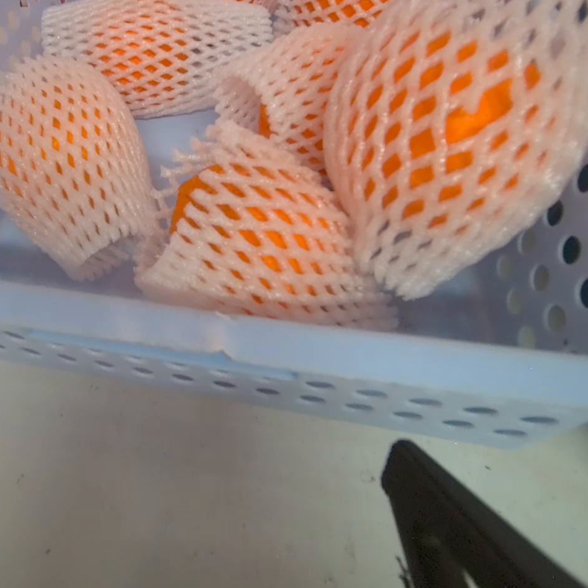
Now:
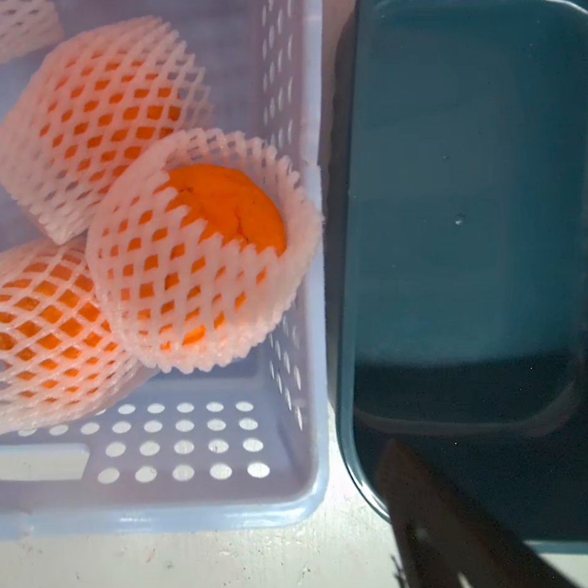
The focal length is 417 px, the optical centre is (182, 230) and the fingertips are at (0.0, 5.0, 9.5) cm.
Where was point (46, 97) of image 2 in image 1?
[294, 46]
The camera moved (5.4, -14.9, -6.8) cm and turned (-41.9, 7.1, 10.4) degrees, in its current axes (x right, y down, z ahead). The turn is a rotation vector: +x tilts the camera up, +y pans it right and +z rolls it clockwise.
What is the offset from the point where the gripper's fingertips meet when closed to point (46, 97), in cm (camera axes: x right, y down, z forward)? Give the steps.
In image 1: (294, 46)
Lens distortion: small
Corrected for the turn = (294, 46) rotated by (41.9, -7.1, -10.4) degrees = (213, -715)
Parallax in y = -715 - 97 = -812 px
Pixels from centre = -715 - 230 = -945 px
Depth = (focal length * move down - pixels from centre * move ahead) / parallax = (417 * (-14.9) - (-945) * (-6.8)) / (-812) = (-6213.3 - 6426) / (-812) = -12639.3 / (-812) = 15.6 cm
Right of the camera ~ -5.1 cm
Down from the camera ~ -4.7 cm
Offset = (right, down, depth) - fingertips = (-5.1, -4.7, 15.6) - (0.0, 5.0, 9.5) = (-5.1, -9.7, 6.1) cm
If I closed now, would that point be between the fingertips? no
